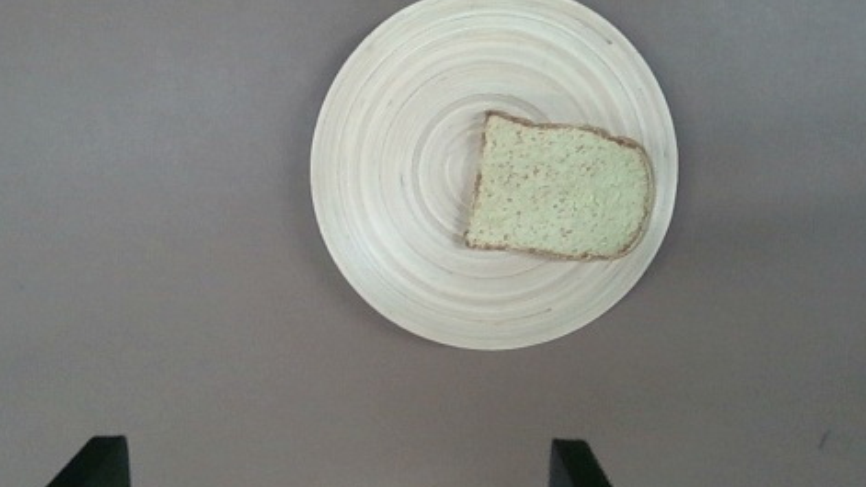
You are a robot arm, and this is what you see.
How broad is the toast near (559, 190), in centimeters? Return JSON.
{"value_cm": 14.3}
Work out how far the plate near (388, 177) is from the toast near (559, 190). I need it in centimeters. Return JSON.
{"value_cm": 14.5}
